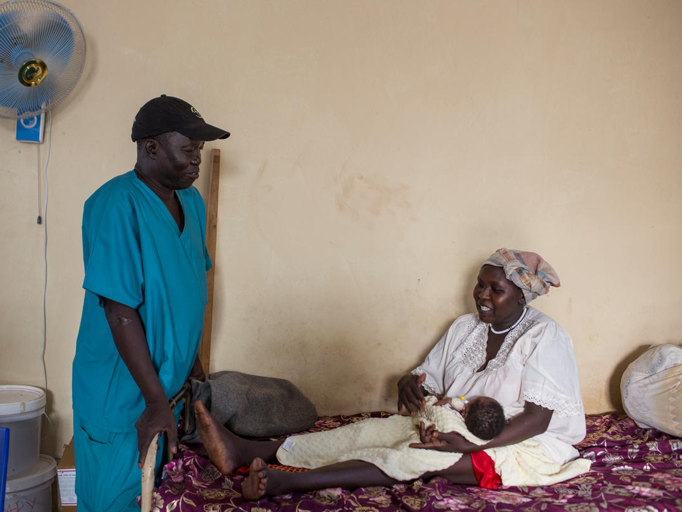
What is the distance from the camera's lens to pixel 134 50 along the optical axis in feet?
10.1

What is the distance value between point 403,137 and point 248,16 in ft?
3.56

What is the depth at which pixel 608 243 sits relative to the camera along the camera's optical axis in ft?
11.8

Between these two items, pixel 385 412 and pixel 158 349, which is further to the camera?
pixel 385 412

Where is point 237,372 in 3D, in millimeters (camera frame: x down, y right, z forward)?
(602, -538, 2996)

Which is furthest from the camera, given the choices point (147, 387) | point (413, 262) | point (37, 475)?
point (413, 262)

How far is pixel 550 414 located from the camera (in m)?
2.54

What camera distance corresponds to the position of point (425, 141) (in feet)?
11.1

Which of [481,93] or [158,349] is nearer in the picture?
[158,349]

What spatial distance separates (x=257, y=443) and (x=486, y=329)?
49.7 inches

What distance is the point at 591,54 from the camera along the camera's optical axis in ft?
11.6

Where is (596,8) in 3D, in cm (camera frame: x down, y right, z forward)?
(-148, 153, 351)

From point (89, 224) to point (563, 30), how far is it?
9.51 feet

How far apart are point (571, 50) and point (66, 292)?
3.21m

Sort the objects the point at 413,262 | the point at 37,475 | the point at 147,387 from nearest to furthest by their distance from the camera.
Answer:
the point at 147,387 → the point at 37,475 → the point at 413,262

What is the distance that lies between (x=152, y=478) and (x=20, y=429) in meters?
1.33

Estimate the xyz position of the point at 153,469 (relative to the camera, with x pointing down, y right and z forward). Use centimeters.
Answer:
(71, -62, 191)

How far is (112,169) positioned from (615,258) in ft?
9.80

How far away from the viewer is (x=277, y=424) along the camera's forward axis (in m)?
2.78

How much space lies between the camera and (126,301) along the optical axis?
6.63ft

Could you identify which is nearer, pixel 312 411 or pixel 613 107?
pixel 312 411

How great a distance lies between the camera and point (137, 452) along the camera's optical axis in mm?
2151

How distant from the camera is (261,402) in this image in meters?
2.76
